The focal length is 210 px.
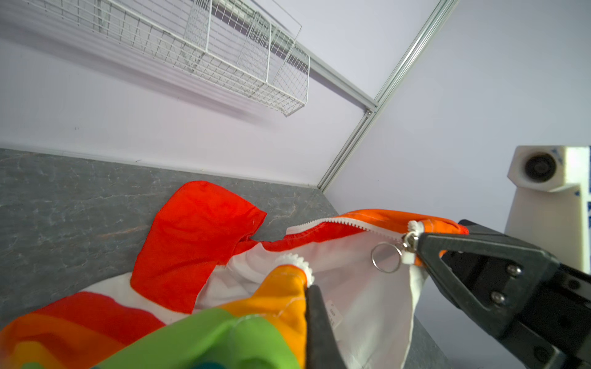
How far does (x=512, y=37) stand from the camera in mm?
572

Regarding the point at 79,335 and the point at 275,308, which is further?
the point at 79,335

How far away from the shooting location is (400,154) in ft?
2.47

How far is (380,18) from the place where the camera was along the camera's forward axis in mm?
610

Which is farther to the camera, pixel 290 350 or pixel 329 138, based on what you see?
pixel 329 138

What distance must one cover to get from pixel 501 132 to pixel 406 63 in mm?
371

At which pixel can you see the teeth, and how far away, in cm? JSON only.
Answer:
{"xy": [340, 220], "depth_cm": 18.0}

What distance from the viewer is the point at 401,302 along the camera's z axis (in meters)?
0.15

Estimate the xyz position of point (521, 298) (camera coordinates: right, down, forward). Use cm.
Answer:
(15.2, 7.4, 14.1)

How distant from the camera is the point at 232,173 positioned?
677 mm

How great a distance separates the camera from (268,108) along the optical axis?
611 mm

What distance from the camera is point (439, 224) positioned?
0.15m

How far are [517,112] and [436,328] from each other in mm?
602

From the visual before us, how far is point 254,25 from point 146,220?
17.00 inches

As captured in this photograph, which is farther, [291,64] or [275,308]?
[291,64]

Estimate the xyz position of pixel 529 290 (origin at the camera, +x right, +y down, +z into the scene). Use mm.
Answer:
(155, 69, 140)

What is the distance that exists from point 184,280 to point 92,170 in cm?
30.2

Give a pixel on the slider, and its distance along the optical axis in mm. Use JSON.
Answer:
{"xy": [409, 239], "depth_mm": 148}

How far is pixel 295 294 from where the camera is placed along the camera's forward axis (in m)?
0.08
